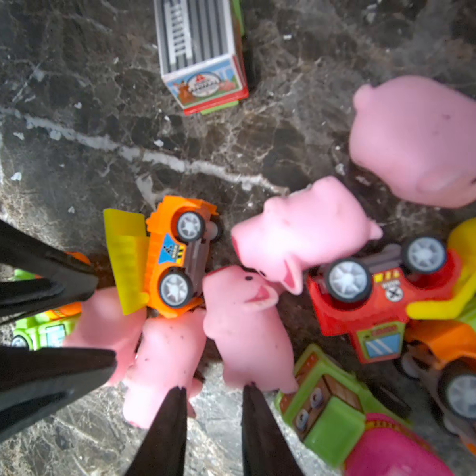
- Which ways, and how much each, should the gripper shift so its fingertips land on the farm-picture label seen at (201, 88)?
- 4 mm to the left, 92 mm up, 48 mm forward
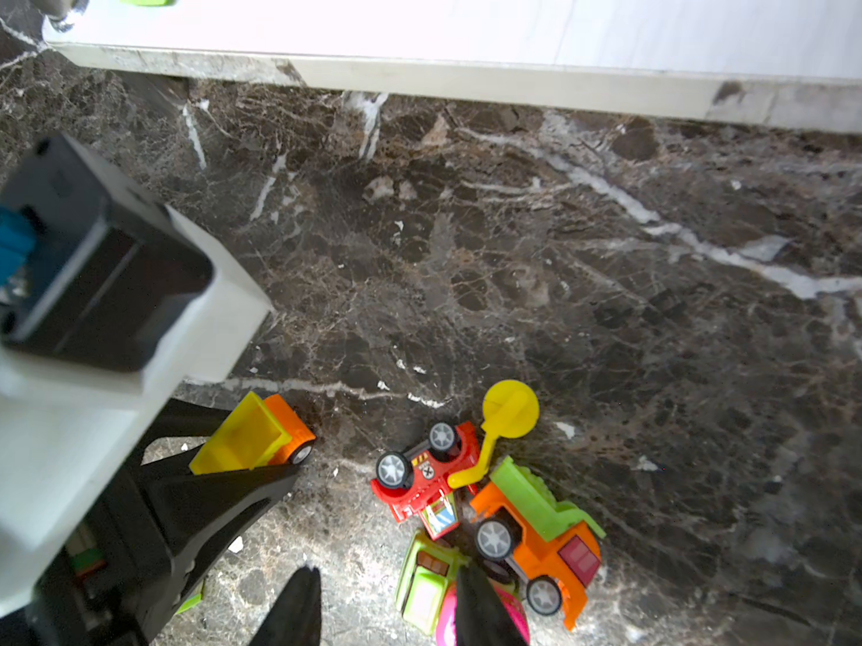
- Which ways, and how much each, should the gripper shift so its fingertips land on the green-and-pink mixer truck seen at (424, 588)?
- 15 mm to the right, 45 mm down, 30 mm forward
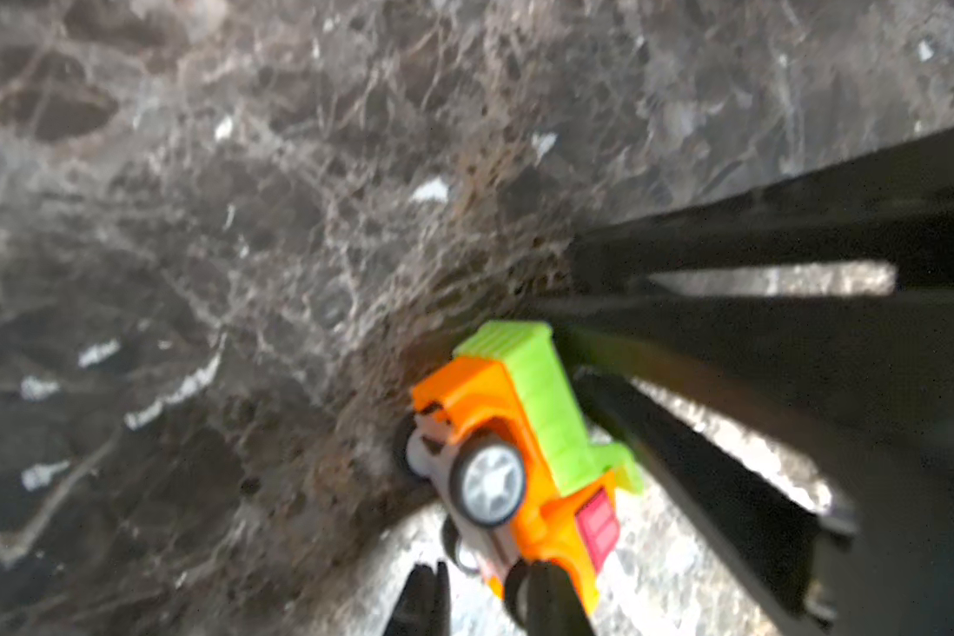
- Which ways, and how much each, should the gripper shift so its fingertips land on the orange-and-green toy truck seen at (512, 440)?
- 4 mm to the right, 17 mm up, 14 mm forward
